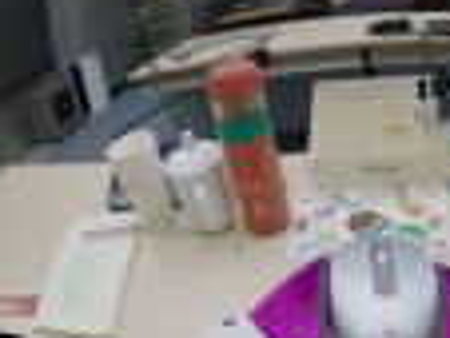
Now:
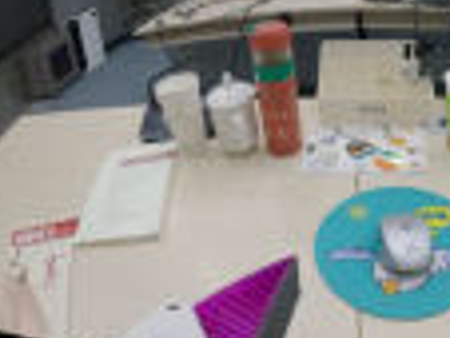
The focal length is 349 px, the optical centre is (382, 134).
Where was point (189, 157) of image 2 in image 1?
[154, 233]
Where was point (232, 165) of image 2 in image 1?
[204, 246]
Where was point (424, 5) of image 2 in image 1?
[435, 36]
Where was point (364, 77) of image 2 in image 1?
[368, 126]
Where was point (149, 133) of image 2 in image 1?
[118, 198]
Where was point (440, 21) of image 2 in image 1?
out of view
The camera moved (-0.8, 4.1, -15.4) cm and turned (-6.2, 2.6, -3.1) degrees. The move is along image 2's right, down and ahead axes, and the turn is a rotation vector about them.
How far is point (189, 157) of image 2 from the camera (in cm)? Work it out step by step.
Same point in image 1: (154, 233)
Lens distortion: too large to triangulate
Depth by eye ≈ 57.5 cm
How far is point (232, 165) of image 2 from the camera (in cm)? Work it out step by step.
Same point in image 1: (204, 246)
Lens distortion: too large to triangulate
Depth by eye ≈ 56.4 cm
